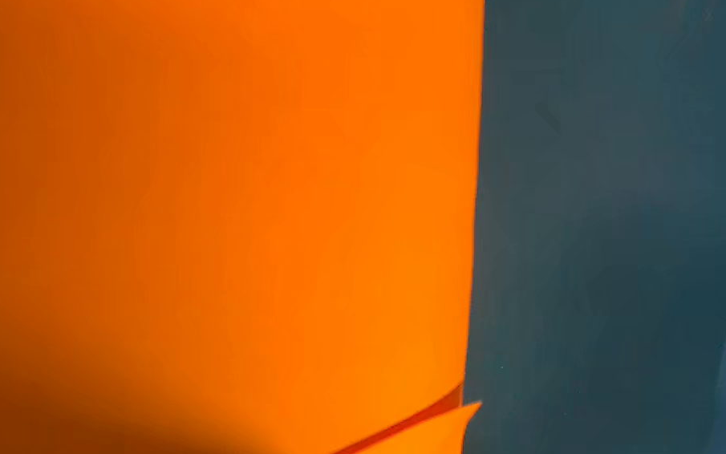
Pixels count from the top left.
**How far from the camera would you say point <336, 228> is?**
~8.7 centimeters

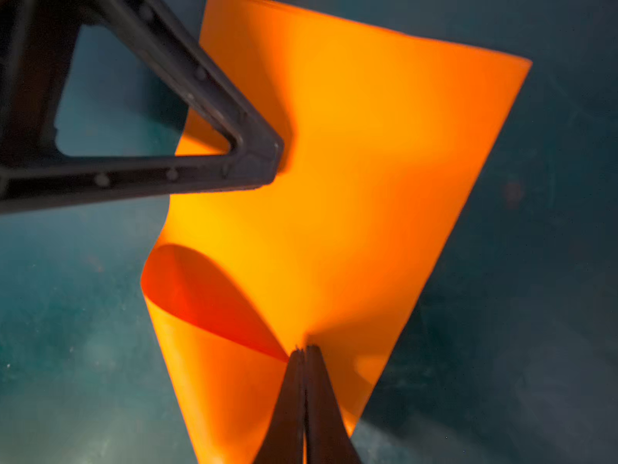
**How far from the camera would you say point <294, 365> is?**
~8.4 centimeters

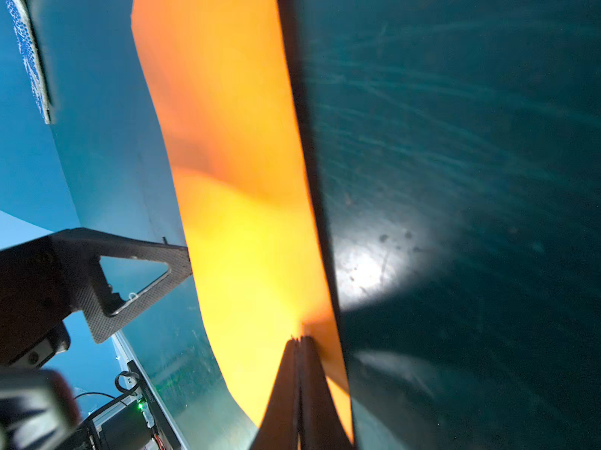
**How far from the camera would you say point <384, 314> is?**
~7.0 centimeters

